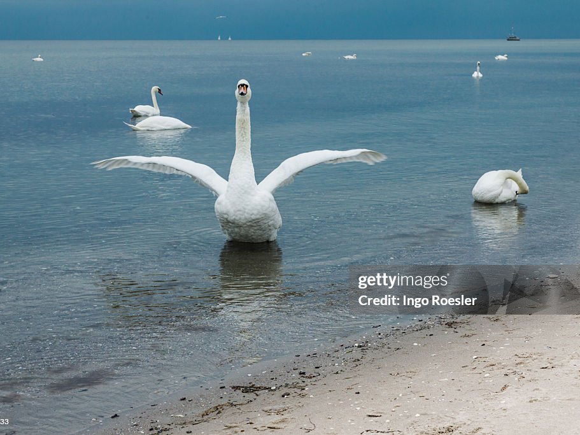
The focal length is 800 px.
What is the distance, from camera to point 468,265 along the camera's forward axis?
39.5 feet

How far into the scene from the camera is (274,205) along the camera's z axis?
12897mm

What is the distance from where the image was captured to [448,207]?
16.3m

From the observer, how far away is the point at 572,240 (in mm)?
13529

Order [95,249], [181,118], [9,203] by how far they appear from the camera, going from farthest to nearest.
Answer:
[181,118], [9,203], [95,249]

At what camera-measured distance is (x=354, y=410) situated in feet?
22.4

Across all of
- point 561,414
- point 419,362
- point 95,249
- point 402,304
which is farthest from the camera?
point 95,249

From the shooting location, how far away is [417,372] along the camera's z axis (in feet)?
25.3

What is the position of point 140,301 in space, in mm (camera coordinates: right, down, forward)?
(-2007, 1127, 10723)

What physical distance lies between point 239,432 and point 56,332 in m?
3.91

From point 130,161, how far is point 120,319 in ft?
13.7

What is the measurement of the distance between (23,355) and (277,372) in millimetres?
2957

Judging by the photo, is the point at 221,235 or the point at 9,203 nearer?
the point at 221,235

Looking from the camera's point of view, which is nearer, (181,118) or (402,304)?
(402,304)

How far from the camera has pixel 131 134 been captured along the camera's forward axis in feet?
99.8

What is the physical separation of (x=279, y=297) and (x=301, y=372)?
275 cm

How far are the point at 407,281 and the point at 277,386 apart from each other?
424 centimetres

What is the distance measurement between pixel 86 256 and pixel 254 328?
442 centimetres

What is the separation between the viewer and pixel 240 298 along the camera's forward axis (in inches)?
429

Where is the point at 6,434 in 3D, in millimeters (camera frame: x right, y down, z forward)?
(-2528, 1933, 7110)

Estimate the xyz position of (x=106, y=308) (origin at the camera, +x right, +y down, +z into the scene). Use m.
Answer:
(-2.41, 1.19, 10.45)

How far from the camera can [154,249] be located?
1330 cm

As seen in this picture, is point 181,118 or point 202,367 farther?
point 181,118
